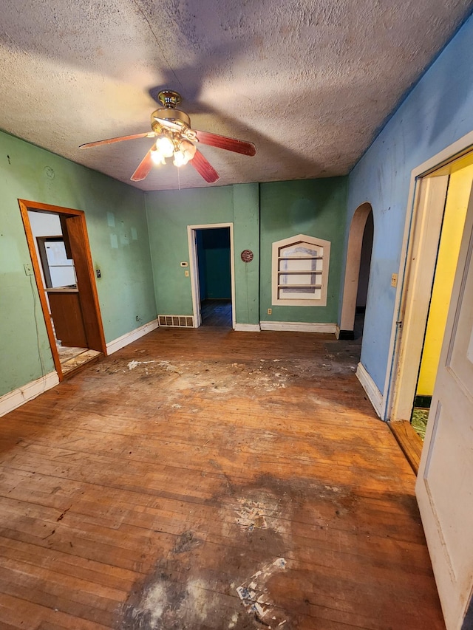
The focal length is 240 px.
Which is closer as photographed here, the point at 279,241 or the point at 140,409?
the point at 140,409

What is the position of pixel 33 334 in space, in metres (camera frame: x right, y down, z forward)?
(-2.27, 0.22, 2.72)

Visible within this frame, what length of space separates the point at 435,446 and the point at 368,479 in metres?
0.60

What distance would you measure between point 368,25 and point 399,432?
2.73m

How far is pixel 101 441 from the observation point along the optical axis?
2074 mm

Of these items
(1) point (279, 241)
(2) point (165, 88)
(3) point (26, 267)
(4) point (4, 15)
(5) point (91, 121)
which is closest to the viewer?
(4) point (4, 15)

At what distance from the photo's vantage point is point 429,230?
1.79m

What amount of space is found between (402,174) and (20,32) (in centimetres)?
265

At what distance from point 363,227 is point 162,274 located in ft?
12.3

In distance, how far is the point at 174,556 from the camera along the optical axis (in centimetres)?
127

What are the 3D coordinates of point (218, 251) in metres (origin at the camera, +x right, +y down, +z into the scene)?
(-0.57, -1.98, 7.60)

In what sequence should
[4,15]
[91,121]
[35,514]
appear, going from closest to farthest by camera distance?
[4,15], [35,514], [91,121]

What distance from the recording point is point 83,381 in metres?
3.06

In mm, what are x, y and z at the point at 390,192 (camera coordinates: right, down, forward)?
(1414, -1126, 2234)

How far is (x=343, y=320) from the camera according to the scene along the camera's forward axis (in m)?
4.20

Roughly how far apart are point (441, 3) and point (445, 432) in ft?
6.85

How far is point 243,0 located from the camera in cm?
117

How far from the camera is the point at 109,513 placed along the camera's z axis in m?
1.49

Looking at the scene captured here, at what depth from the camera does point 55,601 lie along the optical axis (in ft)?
3.67

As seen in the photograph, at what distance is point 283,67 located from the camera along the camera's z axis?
5.25 feet

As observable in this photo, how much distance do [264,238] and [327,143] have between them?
1.91 metres

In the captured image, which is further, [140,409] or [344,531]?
[140,409]
